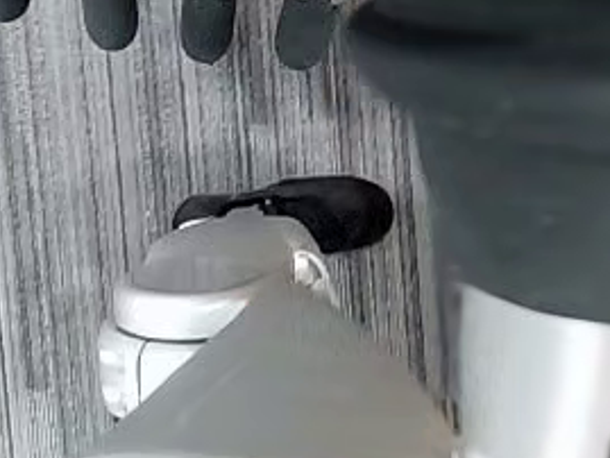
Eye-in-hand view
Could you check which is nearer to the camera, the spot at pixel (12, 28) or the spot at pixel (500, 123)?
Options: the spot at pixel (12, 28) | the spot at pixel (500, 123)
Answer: the spot at pixel (500, 123)
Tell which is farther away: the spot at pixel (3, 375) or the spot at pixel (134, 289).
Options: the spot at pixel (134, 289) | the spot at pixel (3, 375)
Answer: the spot at pixel (3, 375)
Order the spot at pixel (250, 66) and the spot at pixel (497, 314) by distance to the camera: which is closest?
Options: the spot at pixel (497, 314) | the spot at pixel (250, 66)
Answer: the spot at pixel (497, 314)
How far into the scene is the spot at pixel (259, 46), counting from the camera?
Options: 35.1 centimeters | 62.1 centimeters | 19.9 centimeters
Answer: 62.1 centimeters
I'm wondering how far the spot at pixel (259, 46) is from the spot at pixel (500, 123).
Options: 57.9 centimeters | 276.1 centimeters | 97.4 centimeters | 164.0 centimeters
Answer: 57.9 centimeters
